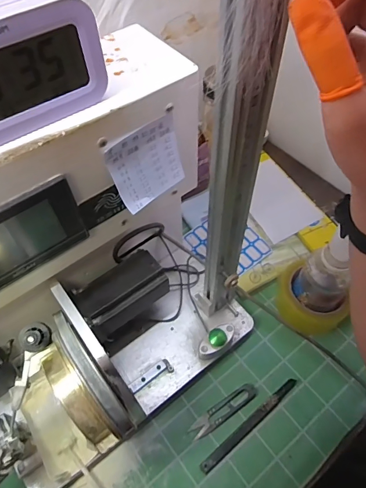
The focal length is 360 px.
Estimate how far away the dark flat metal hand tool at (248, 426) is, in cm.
47.1
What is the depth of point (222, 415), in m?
0.476
